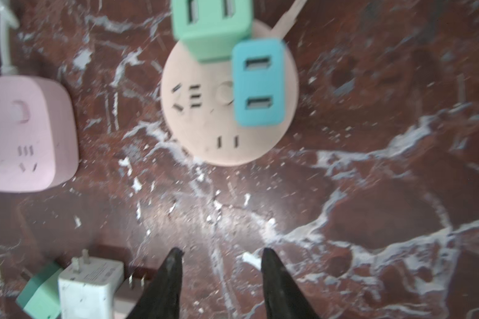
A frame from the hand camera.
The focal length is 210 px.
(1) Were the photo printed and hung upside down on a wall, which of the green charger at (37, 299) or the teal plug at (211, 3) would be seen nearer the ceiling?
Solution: the green charger
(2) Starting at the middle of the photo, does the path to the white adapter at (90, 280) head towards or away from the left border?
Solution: towards
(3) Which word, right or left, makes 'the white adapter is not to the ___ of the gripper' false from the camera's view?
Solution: left
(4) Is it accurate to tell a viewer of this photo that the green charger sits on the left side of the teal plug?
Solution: yes
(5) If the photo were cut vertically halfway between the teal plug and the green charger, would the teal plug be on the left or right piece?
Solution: right
